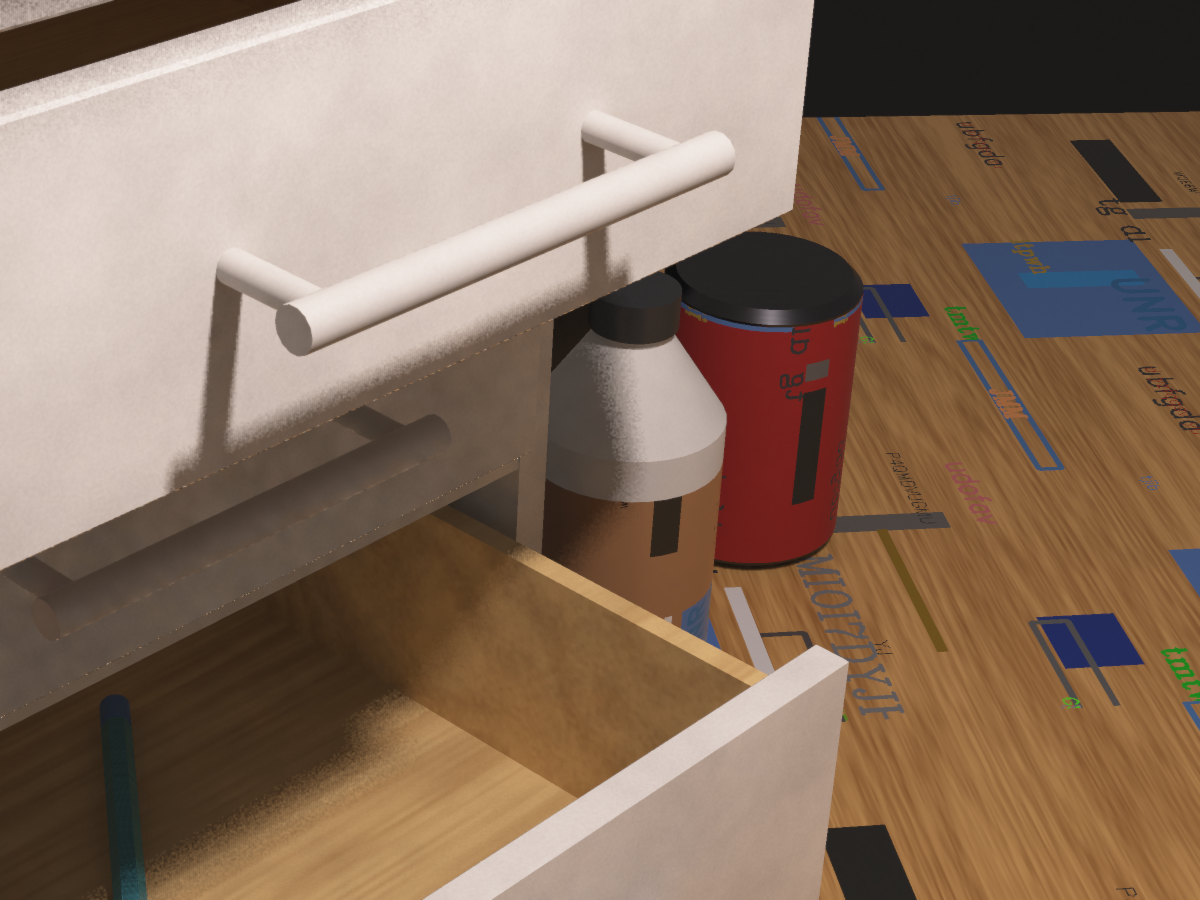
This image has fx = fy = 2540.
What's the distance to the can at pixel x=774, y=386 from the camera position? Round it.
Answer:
92 centimetres from the camera.
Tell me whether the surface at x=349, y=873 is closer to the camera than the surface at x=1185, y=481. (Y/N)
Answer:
Y.
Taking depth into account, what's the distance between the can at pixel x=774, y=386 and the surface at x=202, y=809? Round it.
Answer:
Looks like 26 centimetres.
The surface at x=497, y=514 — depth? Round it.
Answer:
I'd estimate 82 centimetres.
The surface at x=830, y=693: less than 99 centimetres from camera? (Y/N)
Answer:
Y.
